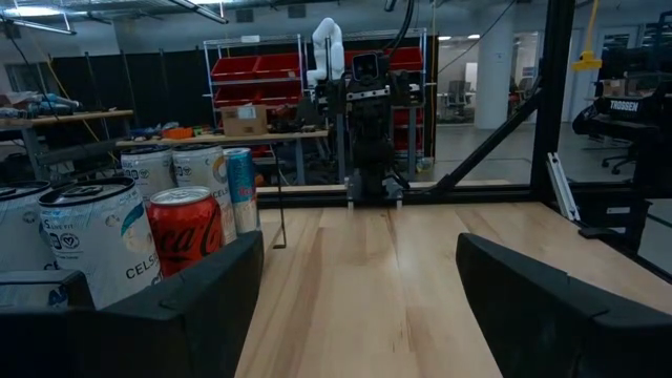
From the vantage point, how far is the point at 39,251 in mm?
222

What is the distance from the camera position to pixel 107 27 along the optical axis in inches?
179.28

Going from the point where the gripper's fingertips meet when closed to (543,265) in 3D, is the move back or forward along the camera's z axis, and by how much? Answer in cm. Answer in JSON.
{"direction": "back", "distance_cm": 2.6}

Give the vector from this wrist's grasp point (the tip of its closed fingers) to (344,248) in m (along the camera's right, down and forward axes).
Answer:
(0.001, 0.074, 0.461)

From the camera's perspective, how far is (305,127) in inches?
119.94

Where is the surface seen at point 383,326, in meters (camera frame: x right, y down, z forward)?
(0.051, 0.150, 0.380)

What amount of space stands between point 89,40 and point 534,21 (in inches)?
234.32

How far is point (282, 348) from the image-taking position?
1.158 feet

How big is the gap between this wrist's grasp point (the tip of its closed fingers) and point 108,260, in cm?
19.3

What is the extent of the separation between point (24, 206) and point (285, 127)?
9.371ft

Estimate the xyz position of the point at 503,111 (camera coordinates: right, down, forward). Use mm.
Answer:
(2195, -1071, 4492)

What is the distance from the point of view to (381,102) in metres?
0.584

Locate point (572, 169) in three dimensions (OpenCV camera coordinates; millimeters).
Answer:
(2220, -216, 3188)

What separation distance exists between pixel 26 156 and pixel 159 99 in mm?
1534

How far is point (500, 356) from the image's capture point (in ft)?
0.285

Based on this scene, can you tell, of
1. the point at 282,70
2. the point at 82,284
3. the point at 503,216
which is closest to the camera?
the point at 82,284

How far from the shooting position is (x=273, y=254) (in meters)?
0.562

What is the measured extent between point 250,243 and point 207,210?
0.239 metres

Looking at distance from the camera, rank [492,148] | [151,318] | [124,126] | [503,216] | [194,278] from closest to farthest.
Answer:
[151,318], [194,278], [503,216], [492,148], [124,126]

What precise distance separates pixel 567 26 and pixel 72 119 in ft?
14.736

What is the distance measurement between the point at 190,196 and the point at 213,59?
15.075ft

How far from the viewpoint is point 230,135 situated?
2954mm

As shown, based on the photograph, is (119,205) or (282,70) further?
(282,70)

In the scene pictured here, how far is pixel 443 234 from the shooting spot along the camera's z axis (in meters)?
0.602

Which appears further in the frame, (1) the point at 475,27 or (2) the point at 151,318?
(1) the point at 475,27

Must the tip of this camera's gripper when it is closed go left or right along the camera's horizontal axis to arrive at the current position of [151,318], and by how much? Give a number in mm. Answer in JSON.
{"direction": "left", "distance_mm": 37}

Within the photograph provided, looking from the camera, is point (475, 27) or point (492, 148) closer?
point (492, 148)
